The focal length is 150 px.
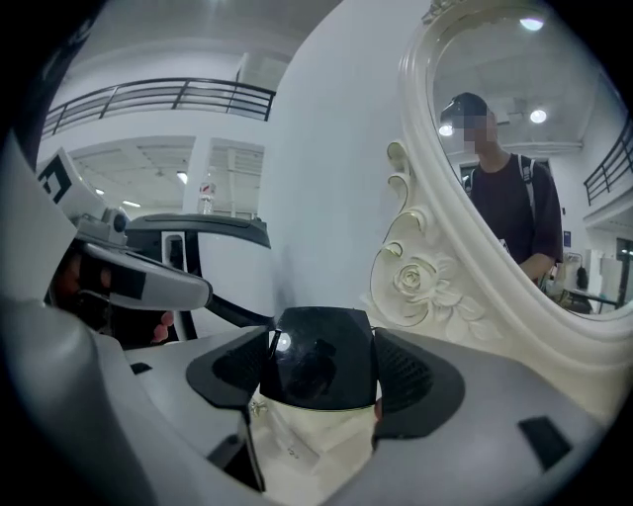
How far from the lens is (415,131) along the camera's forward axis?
17.0cm

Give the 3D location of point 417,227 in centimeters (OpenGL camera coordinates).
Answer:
(14.4, 4.0, -19.5)

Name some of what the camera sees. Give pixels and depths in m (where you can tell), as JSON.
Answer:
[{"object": "open drawer", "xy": [308, 440]}, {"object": "case", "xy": [318, 369], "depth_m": 0.089}]

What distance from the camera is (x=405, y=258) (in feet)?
0.71

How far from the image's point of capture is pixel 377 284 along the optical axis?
25.9 centimetres

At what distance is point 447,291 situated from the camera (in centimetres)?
16.2

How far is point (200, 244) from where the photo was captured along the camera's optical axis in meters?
0.38

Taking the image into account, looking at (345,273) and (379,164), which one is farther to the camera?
(345,273)

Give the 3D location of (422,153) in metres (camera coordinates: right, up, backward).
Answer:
(0.152, 0.149, -0.169)

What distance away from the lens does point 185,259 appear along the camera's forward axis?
35.2 cm

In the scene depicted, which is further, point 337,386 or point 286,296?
point 286,296

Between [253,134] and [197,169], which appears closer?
[197,169]

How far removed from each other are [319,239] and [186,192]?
203.4 cm

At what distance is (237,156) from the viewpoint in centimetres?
198.5

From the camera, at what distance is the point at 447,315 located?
157 mm

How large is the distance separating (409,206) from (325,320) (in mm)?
212

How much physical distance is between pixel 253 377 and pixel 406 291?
0.682 feet

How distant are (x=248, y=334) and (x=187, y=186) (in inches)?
89.76
